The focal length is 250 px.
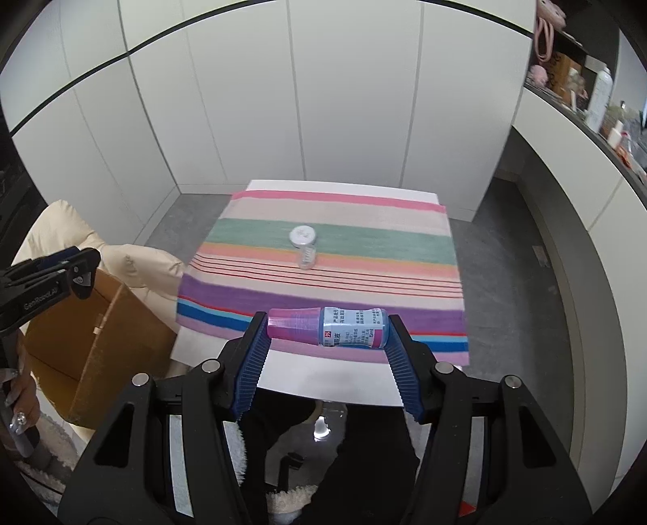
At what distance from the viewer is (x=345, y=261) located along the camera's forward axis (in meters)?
0.524

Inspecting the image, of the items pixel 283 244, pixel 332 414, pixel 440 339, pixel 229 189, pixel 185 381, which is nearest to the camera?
pixel 185 381

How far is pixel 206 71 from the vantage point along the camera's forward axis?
74.4cm

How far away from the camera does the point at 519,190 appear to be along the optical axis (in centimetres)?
133.7

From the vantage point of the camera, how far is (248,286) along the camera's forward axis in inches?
19.80

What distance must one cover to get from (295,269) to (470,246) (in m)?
0.982

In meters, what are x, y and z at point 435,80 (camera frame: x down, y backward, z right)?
(-0.680, -0.651, 0.425)

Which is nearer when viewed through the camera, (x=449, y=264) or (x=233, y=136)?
(x=449, y=264)

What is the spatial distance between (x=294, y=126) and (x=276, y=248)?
0.708 metres

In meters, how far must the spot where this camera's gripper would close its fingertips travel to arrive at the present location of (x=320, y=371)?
0.310

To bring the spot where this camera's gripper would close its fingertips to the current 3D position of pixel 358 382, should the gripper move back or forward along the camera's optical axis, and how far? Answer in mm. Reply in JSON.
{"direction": "forward", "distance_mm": 254}

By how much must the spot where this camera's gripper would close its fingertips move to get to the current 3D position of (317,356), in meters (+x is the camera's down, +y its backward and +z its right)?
(0.128, -0.287, -0.007)

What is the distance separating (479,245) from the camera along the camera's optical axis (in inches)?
42.32

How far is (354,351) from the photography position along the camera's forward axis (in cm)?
41.6

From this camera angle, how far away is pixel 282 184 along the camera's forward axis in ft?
2.268

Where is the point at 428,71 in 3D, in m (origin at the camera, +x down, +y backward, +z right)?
(-0.703, -0.627, 0.393)

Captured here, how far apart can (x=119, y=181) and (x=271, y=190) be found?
1.011 m

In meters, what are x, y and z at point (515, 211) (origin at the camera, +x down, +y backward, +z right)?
(-0.341, -1.209, 1.272)

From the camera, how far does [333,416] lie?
741 millimetres

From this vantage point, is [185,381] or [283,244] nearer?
[185,381]

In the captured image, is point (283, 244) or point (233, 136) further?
point (233, 136)

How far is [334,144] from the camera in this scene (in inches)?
39.89

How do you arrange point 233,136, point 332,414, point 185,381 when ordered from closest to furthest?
point 185,381, point 332,414, point 233,136

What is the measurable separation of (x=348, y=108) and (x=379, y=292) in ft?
2.561

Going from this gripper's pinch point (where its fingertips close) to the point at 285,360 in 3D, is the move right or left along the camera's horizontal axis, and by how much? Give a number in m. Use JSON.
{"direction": "left", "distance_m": 0.064}

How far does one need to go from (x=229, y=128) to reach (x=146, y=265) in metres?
0.854

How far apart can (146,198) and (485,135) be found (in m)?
1.809
